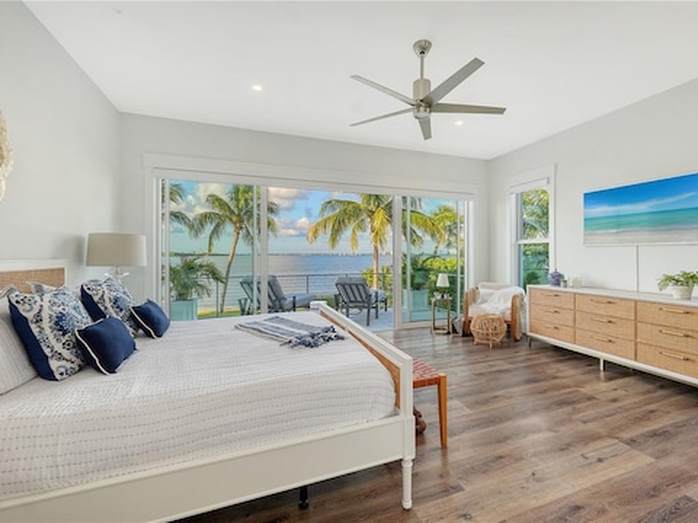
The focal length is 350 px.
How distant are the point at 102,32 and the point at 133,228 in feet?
6.92

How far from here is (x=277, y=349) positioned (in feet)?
6.78

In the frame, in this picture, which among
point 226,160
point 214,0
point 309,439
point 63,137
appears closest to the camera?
point 309,439

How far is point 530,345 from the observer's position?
424 centimetres

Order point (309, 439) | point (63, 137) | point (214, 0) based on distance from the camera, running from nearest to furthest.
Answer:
point (309, 439)
point (214, 0)
point (63, 137)

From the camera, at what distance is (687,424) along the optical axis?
7.40 ft

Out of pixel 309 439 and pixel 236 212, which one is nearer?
pixel 309 439

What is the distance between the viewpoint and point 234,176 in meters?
4.51

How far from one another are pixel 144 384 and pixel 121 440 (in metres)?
0.26

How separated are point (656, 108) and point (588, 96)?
69cm

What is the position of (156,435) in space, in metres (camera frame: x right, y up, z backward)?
(-0.71, -0.65, -1.39)

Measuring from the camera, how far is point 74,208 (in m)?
3.10

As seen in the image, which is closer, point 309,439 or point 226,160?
point 309,439

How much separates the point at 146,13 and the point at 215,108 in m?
1.46

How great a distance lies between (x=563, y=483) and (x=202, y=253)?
166 inches

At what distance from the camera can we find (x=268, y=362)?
5.95 ft

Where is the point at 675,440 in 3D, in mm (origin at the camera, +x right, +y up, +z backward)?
(2071, -1138, -2072)

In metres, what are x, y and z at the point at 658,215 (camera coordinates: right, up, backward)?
(3.06, 0.45, -3.25)

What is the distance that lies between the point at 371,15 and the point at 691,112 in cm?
309

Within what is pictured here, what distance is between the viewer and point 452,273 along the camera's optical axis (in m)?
5.71

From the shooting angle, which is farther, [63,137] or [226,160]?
[226,160]

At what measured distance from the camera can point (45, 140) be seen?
2.67m

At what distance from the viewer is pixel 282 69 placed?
3.06 meters
